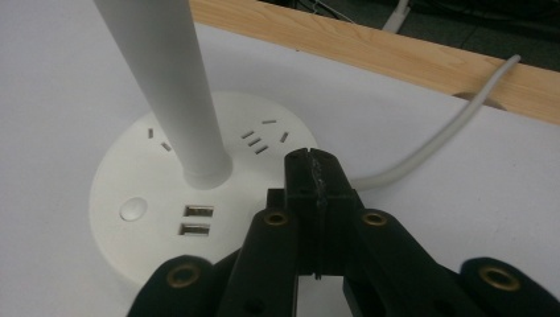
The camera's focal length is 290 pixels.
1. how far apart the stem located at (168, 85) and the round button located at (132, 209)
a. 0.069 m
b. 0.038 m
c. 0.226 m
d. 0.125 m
a
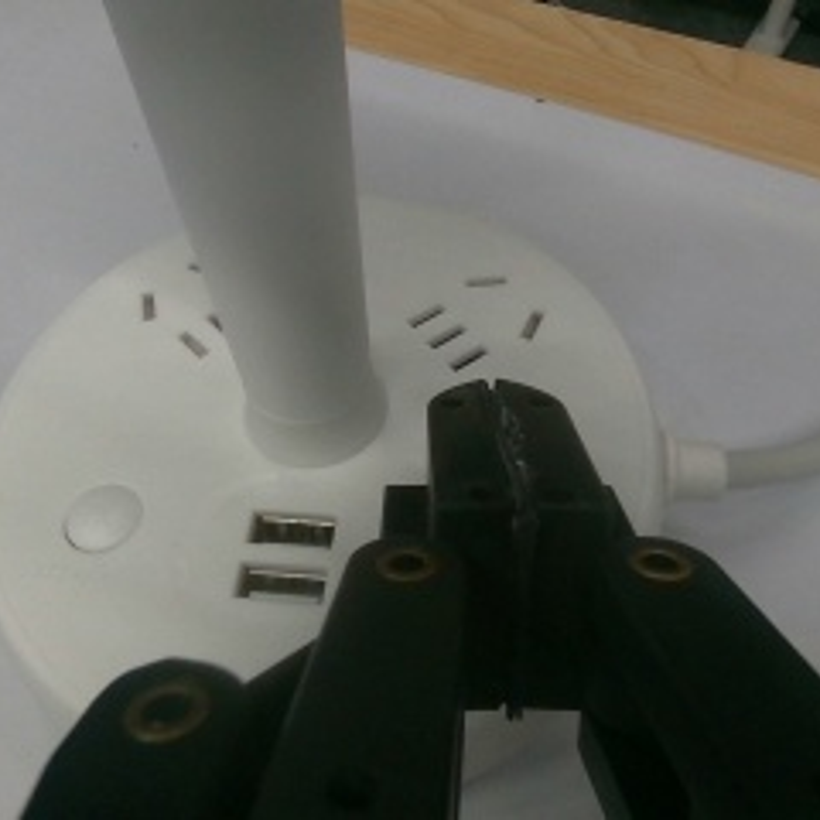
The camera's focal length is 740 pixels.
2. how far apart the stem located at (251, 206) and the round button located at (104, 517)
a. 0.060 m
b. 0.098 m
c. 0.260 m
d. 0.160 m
a
